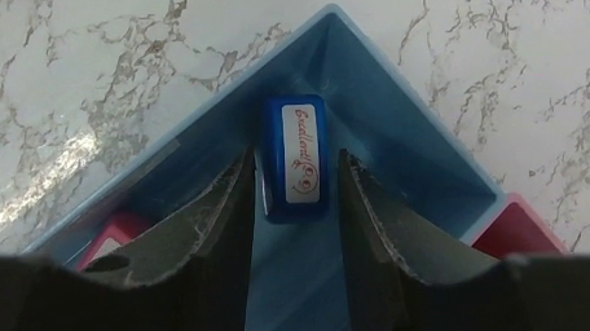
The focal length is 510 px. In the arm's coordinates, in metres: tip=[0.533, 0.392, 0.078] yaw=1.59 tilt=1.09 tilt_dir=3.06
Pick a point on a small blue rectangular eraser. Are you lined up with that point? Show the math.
Small blue rectangular eraser: at (295, 145)
Spot straight below the gripper: (293, 169)
Offset right in the image ≈ 0.000 m
Offset up in the image ≈ 0.007 m
Image right, in the arm's axes = (cos(yaw), sin(yaw)) = (cos(1.59), sin(1.59)) = (-0.019, 1.000)
Image up, in the arm's axes = (-sin(yaw), cos(yaw)) = (-1.000, -0.019)
Move = offset right × image right + offset up × image up = 0.000 × (-0.019, 1.000) + 0.007 × (-1.000, -0.019) = (-0.007, 0.000) m
Target = tip + move = (0.533, 0.392) + (-0.007, 0.000) = (0.526, 0.392) m
Length of the move = √((-0.007)² + 0.000²) = 0.007 m
Lined up (within 0.02 m)? 0.007 < 0.02, so yes
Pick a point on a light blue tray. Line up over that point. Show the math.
Light blue tray: at (293, 278)
Spot straight below the gripper: (293, 169)
Offset right in the image ≈ 0.008 m
Offset up in the image ≈ -0.038 m
Image right, in the arm's axes = (cos(yaw), sin(yaw)) = (cos(1.59), sin(1.59)) = (-0.019, 1.000)
Image up, in the arm's axes = (-sin(yaw), cos(yaw)) = (-1.000, -0.019)
Move = offset right × image right + offset up × image up = 0.008 × (-0.019, 1.000) + (-0.038) × (-1.000, -0.019) = (0.038, 0.009) m
Target = tip + move = (0.533, 0.392) + (0.038, 0.009) = (0.571, 0.401) m
Length of the move = √(0.038² + 0.009²) = 0.039 m
Lined up before moving (within 0.02 m)? 0.039 ≥ 0.02, so no
